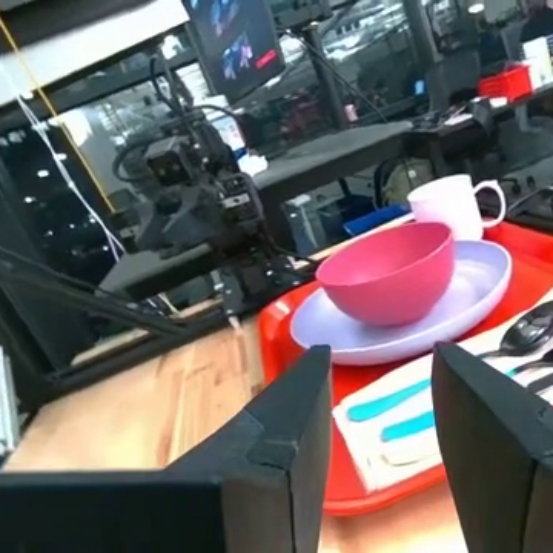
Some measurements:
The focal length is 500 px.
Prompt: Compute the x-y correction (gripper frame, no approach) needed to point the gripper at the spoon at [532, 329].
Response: 151 millimeters right, 128 millimeters down

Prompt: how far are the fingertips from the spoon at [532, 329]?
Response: 336 millimeters

